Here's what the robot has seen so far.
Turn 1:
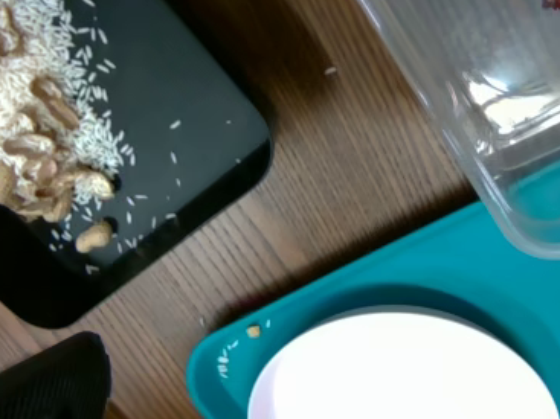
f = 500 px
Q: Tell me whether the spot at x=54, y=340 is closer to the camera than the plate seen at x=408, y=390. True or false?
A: false
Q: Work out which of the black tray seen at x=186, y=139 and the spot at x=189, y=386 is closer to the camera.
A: the black tray seen at x=186, y=139
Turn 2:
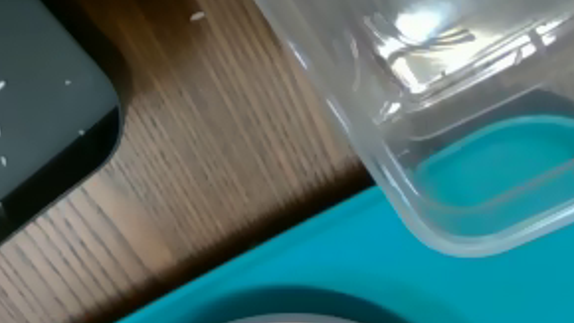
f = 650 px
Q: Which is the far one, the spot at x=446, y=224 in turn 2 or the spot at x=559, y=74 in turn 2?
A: the spot at x=559, y=74 in turn 2
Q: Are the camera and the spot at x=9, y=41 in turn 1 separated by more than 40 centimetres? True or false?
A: false
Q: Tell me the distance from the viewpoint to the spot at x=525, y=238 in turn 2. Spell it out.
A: sixteen centimetres
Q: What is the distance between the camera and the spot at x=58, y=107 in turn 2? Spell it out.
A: twenty-six centimetres
